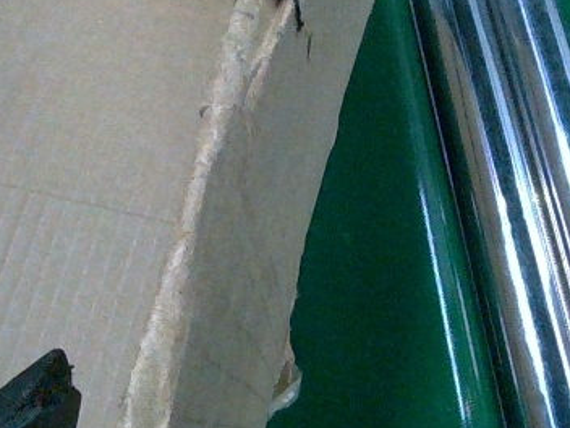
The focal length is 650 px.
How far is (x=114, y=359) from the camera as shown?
0.247 meters

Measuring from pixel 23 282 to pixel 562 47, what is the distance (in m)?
0.268

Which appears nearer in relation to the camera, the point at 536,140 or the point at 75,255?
the point at 75,255

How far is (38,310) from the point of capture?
254mm

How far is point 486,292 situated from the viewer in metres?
0.275

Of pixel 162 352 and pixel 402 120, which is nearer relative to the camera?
pixel 162 352

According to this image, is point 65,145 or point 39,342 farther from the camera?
point 65,145

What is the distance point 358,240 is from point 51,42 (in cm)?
16.9

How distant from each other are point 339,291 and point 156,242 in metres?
0.078

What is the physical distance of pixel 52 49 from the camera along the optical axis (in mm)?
301

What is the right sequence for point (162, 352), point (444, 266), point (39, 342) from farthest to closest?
point (444, 266) > point (39, 342) > point (162, 352)

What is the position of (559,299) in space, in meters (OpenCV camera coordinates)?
(0.114, 0.036, 0.269)

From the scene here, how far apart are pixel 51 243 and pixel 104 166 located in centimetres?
4.0

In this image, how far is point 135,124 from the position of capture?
0.287 m

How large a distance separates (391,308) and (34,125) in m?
0.174

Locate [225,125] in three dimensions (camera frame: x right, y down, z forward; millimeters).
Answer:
(-7, -11, 80)

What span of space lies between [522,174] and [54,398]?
0.251 meters

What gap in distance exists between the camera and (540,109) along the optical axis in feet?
0.992

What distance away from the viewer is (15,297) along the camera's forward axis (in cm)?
25.6

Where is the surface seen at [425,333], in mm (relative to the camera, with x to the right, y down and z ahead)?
(58, 50, 267)

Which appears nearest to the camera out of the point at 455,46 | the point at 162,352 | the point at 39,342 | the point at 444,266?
the point at 162,352

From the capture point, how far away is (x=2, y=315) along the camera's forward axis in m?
0.254

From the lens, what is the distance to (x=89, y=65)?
11.73 inches
